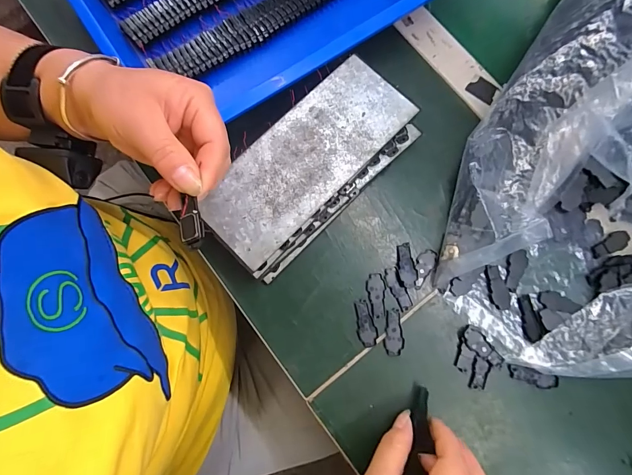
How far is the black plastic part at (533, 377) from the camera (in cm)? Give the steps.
Edge pixels: (507, 369), (558, 385)
Physical span ~ 4.6 cm
Span in pixels = sqrt((558 - 507)**2 + (385 - 369)**2) = 53 px
Focal length ~ 350 px
Distance = focal length * physical span / span in pixels = 350 * 4.6 / 53 = 30.4 cm
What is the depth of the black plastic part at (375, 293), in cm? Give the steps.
Edge pixels: (372, 273), (380, 316)
Physical span ~ 3.9 cm
Span in pixels = sqrt((380 - 372)**2 + (316 - 273)**2) = 44 px
Distance = focal length * physical span / span in pixels = 350 * 3.9 / 44 = 31.0 cm
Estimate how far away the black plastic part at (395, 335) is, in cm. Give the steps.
Edge pixels: (394, 309), (393, 356)
Physical span ~ 4.1 cm
Span in pixels = sqrt((394 - 393)**2 + (356 - 309)**2) = 47 px
Distance = focal length * physical span / span in pixels = 350 * 4.1 / 47 = 30.5 cm
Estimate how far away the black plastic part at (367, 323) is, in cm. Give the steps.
Edge pixels: (356, 300), (372, 346)
Physical span ~ 4.2 cm
Span in pixels = sqrt((372 - 356)**2 + (346 - 300)**2) = 49 px
Distance = focal length * physical span / span in pixels = 350 * 4.2 / 49 = 30.0 cm
